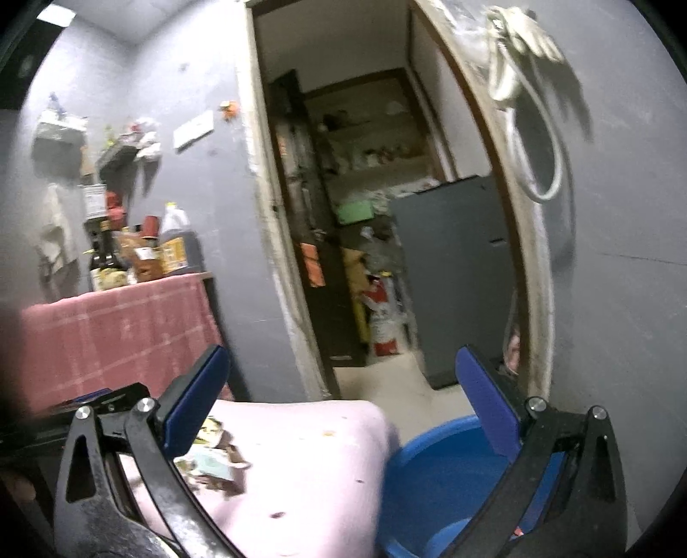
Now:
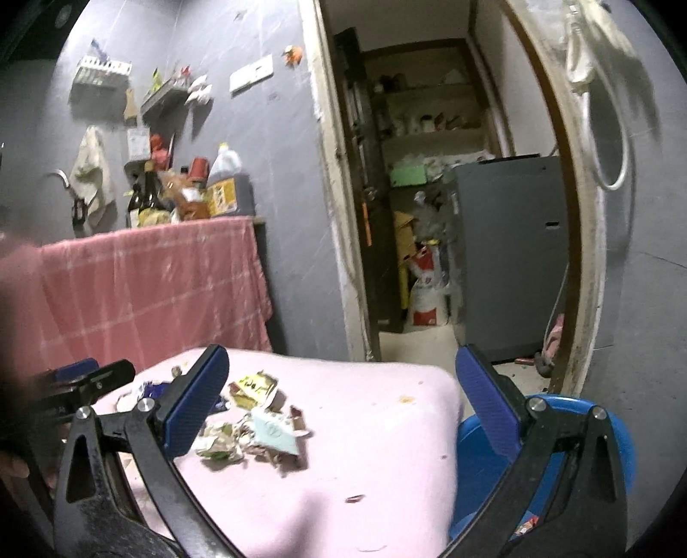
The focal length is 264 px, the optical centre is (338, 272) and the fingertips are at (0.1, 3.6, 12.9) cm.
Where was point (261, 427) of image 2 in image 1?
[202, 460]
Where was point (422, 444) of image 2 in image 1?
[340, 471]
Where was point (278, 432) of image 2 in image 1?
[215, 463]
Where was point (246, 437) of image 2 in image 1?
[196, 470]
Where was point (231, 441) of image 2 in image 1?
[185, 472]
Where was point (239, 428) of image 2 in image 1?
[191, 462]
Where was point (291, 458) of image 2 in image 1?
[229, 484]
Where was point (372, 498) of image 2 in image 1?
[292, 515]
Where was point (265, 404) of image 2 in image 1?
[214, 444]
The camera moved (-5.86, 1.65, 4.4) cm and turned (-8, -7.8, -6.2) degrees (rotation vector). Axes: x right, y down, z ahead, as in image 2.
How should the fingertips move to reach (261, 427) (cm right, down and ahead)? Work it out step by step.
In image 1: (202, 460)
Lens distortion: too large to triangulate
Depth ≈ 16.7 cm
Right of the camera ≈ -5.7 cm
Down from the camera ≈ 11.6 cm
From the fingertips = (right, down, depth) − fingertips = (-5.7, 11.6, 16.7) − (0.1, 3.6, 12.9) = (-5.8, 8.0, 3.8) cm
Between the fingers? no
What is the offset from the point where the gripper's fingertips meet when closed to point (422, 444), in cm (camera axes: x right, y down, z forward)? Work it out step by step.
In image 1: (340, 471)
Lens distortion: too large to triangulate
Depth ≈ 17.5 cm
Right of the camera ≈ 6.9 cm
Down from the camera ≈ 14.1 cm
From the fingertips = (right, down, depth) − fingertips = (6.9, 14.1, 17.5) − (0.1, 3.6, 12.9) = (6.8, 10.5, 4.6) cm
Between the fingers? no
